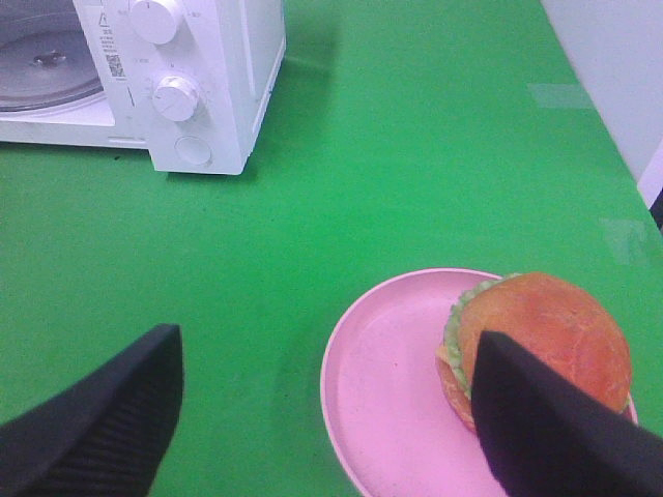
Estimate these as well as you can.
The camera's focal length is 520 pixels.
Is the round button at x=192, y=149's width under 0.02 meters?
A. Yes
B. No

B

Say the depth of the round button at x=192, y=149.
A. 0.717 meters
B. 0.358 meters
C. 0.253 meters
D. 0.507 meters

D

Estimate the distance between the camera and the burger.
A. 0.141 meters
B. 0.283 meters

B

